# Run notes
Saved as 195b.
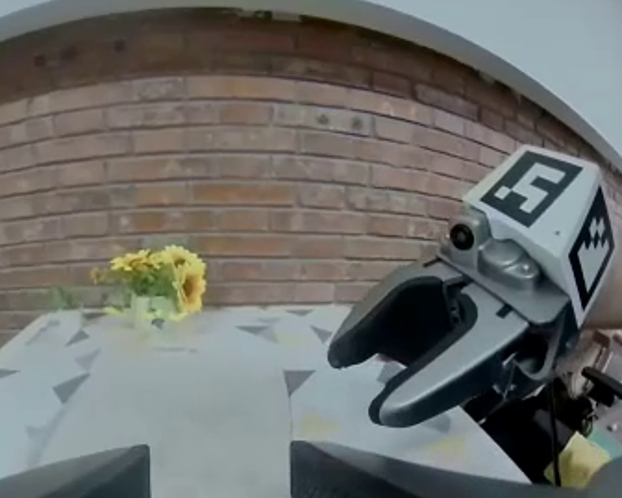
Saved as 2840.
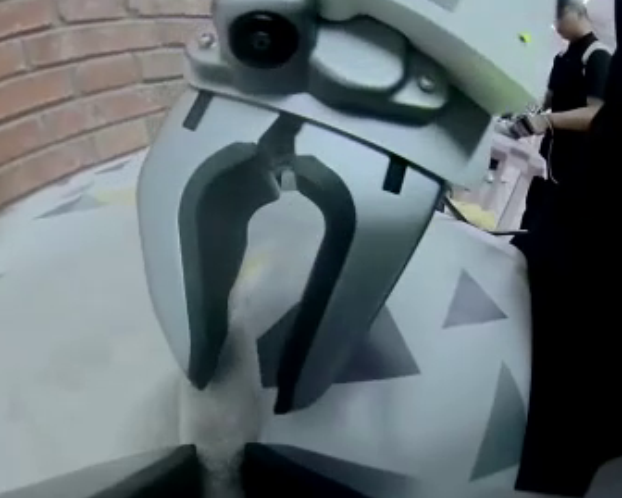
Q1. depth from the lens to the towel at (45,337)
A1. 4.7 inches

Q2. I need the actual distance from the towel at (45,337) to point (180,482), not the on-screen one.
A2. 6.0 inches

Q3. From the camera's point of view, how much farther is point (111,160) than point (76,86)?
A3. 3.8 inches

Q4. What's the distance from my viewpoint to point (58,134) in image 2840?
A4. 12.7 inches

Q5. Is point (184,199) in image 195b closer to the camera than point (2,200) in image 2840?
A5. nope

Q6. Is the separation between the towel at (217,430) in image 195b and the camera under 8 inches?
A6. nope

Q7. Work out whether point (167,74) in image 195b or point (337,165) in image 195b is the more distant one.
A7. point (337,165) in image 195b

